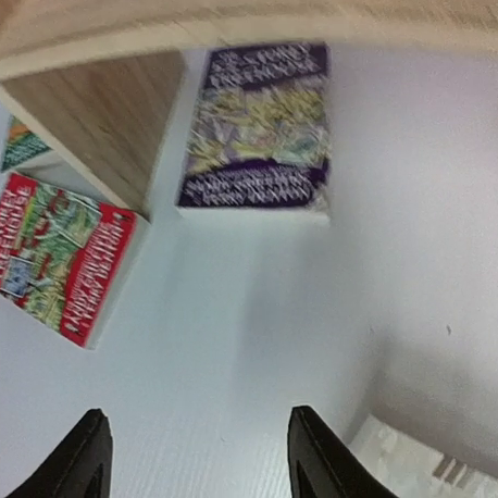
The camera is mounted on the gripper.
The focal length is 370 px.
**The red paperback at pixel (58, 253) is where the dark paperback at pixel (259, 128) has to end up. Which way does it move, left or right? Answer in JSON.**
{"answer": "left"}

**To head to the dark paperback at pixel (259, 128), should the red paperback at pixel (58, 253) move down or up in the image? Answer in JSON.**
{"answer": "up"}

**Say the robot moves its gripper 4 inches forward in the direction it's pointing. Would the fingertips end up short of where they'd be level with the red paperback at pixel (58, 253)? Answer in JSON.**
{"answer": true}

